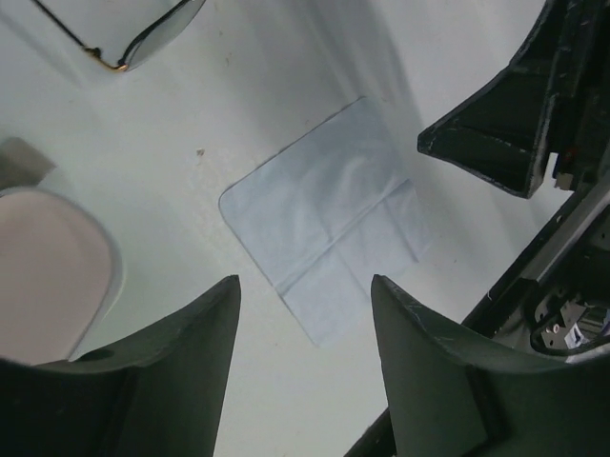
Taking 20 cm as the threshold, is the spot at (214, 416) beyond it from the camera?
nope
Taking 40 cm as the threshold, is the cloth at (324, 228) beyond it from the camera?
nope
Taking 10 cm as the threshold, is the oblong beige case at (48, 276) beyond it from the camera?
yep
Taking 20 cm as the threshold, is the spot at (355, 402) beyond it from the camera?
yep
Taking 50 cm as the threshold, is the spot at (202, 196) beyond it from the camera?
nope
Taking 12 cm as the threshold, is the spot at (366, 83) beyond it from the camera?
yep
